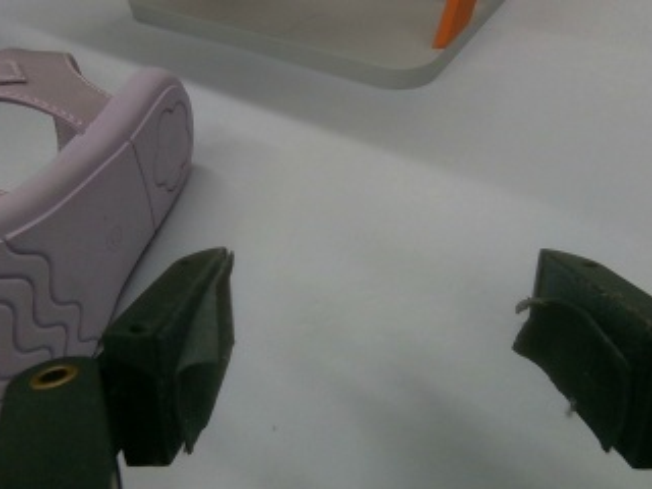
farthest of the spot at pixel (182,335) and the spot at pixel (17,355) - the spot at pixel (17,355)
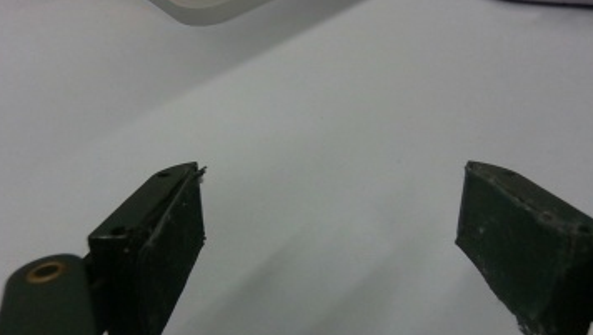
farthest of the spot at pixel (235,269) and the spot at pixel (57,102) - the spot at pixel (57,102)
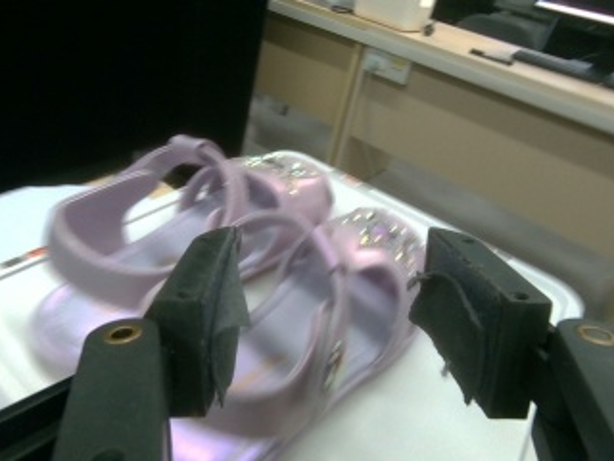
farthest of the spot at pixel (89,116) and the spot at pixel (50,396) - the spot at pixel (89,116)
